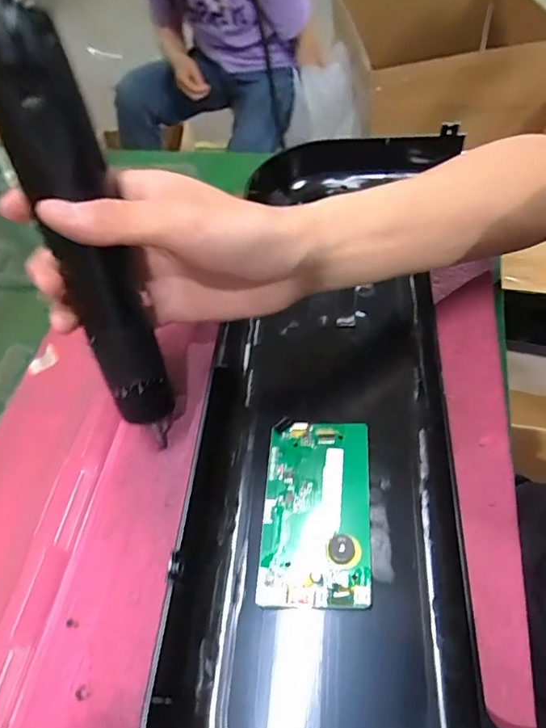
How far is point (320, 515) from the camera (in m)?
0.269
